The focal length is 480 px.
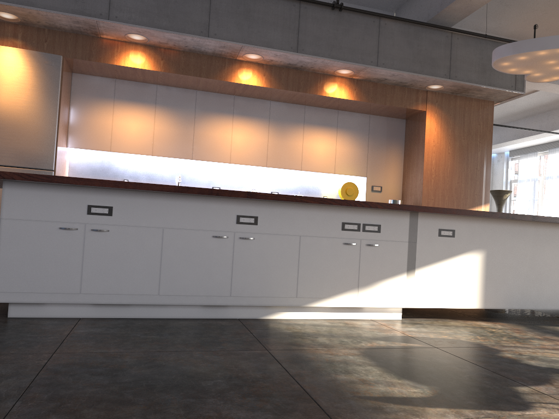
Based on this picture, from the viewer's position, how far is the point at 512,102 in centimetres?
1107

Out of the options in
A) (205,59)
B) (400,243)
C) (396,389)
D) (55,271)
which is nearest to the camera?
(396,389)

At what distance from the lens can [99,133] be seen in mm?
5831

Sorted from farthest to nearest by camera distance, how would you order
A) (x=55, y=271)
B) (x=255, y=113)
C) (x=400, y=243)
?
(x=255, y=113)
(x=400, y=243)
(x=55, y=271)

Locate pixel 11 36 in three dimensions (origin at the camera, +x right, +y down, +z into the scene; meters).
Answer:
(-3.04, -1.93, 5.08)

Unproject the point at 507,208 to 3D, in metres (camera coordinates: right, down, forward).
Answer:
(7.25, -0.40, 16.86)

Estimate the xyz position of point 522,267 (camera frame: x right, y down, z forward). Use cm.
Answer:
(203, 43, 440)

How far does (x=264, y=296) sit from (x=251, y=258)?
0.31m

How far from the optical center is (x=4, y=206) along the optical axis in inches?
125

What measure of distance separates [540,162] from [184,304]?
1512cm

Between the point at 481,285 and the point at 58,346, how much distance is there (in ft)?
11.0

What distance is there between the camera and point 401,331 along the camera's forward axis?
3.55 meters

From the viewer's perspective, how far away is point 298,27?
18.0 ft

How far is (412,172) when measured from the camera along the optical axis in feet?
22.2

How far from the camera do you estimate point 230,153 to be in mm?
6298

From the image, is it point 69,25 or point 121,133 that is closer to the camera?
point 69,25

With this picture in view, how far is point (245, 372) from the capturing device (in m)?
2.28

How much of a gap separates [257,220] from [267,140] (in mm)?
2958

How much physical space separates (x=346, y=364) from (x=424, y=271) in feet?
5.86

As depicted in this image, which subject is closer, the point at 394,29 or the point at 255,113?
the point at 394,29

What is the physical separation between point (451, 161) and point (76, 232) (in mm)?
4984

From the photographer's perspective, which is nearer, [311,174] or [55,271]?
[55,271]

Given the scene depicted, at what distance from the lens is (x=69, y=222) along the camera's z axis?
3297 mm
